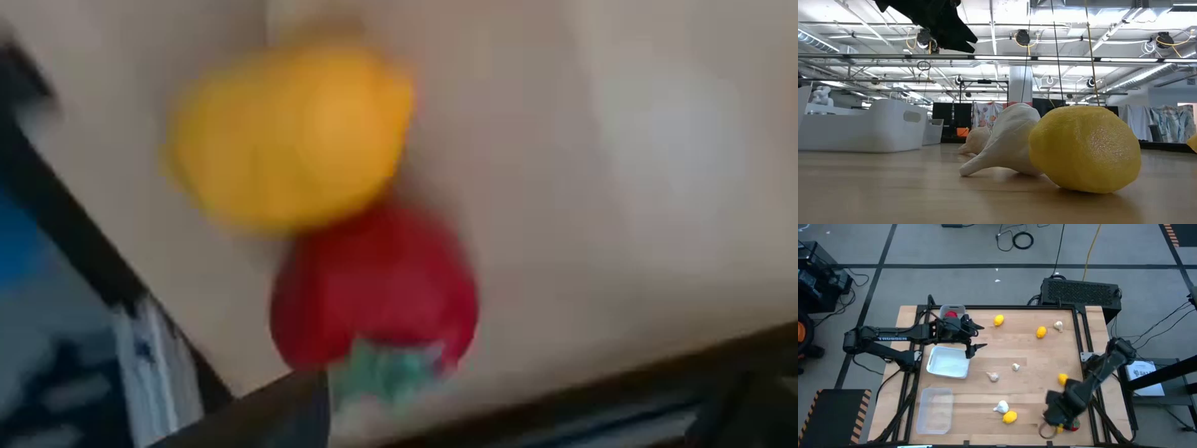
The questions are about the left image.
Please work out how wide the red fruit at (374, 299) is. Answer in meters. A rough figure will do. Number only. 0.07
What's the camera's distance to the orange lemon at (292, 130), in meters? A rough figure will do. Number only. 0.18
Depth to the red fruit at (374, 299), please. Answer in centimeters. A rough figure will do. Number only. 20
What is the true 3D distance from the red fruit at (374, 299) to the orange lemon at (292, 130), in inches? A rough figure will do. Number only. 2
